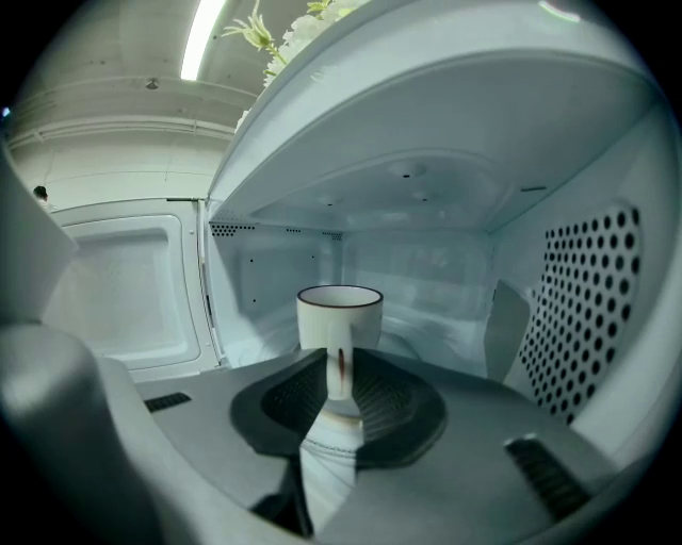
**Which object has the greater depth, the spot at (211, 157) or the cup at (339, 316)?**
Probably the spot at (211, 157).

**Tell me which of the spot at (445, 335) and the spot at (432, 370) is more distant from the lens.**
It would be the spot at (445, 335).

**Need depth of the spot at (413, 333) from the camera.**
About 25.3 centimeters from the camera.

